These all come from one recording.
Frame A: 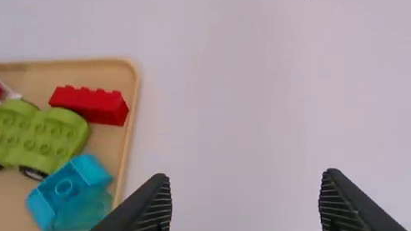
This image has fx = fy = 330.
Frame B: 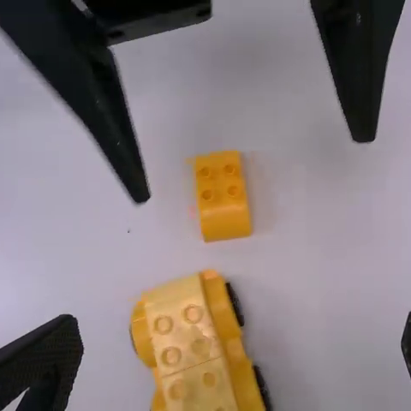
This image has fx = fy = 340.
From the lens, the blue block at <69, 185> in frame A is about 26 cm away.
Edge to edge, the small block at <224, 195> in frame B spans 3 cm.
